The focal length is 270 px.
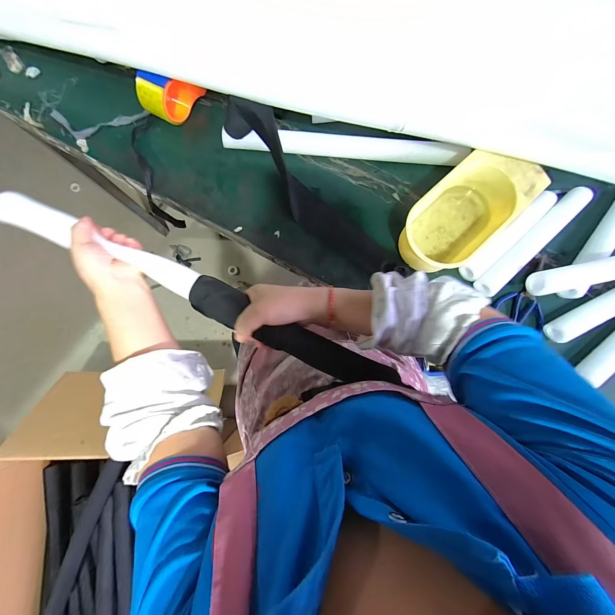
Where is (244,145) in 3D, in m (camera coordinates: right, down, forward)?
(-0.140, -0.360, 0.604)

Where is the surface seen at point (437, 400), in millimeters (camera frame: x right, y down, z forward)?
(124, 89, 259)

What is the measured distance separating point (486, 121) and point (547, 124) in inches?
5.39

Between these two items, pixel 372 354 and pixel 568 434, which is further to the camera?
pixel 372 354

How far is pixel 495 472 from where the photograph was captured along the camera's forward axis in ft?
0.602

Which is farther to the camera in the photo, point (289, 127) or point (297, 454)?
point (289, 127)

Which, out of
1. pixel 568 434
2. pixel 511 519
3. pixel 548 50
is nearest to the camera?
pixel 511 519

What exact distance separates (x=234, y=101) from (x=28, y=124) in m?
0.535

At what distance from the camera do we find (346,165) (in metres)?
0.629

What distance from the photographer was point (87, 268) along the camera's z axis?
0.328 metres

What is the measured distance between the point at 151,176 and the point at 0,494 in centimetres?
97.8

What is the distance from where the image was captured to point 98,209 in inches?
50.96

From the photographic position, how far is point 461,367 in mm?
276

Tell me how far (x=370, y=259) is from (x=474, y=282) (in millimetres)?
222

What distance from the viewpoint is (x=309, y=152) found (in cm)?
63.1

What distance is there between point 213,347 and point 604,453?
134.8 centimetres

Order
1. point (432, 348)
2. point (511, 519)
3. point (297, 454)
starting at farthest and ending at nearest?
point (432, 348) → point (297, 454) → point (511, 519)

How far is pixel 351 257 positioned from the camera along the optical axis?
0.579 m

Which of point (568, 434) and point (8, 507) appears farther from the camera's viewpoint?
point (8, 507)

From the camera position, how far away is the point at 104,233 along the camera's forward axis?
1.234ft

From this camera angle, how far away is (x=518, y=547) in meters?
0.153

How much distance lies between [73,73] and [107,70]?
0.080 metres

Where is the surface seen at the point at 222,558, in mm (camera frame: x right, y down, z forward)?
(-61, 179, 194)
